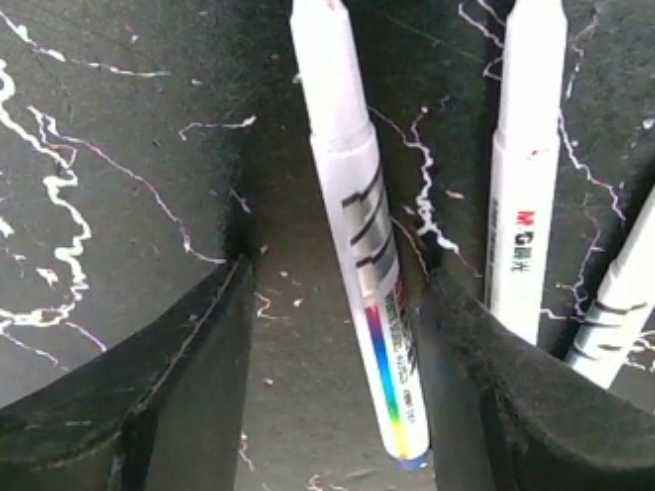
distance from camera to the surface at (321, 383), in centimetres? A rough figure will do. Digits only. 18
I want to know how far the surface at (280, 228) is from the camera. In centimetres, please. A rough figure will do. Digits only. 14
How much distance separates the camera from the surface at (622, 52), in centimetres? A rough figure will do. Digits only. 11
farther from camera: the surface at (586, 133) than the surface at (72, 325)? No.
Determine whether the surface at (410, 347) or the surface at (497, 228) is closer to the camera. surface at (497, 228)
